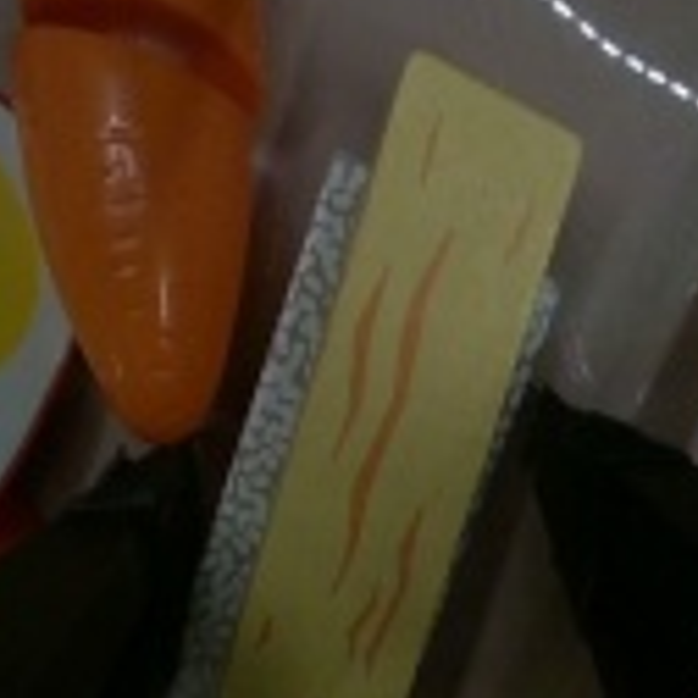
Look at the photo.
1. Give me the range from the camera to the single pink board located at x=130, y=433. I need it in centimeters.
no single pink board in view
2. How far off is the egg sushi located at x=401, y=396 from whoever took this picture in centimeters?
11.9 cm
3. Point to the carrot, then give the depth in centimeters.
x=130, y=36, 11.0 cm
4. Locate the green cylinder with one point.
not in this picture
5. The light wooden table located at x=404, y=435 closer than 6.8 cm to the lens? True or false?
light wooden table not visible
